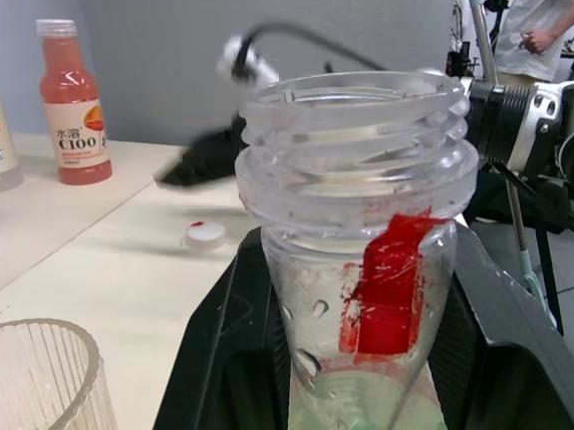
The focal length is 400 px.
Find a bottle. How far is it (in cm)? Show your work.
Position in the image: (66, 88)
Endpoints: (54, 20), (87, 184)
Span in the image = √((87 - 54)² + (184 - 20)²) = 167 px
Actual span ≈ 20.0 cm
Distance from the camera = focal length · actual span / span in the image = 400 · 20.0 / 167 = 47.9 cm
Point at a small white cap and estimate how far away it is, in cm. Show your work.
Position in the image: (203, 235)
Endpoints: (186, 235), (224, 235)
Span in the image = 224 - 186 = 38 px
Actual span ≈ 3.6 cm
Distance from the camera = focal length · actual span / span in the image = 400 · 3.6 / 38 = 37.9 cm
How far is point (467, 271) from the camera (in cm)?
6.7
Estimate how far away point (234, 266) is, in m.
0.07
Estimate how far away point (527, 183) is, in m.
0.31
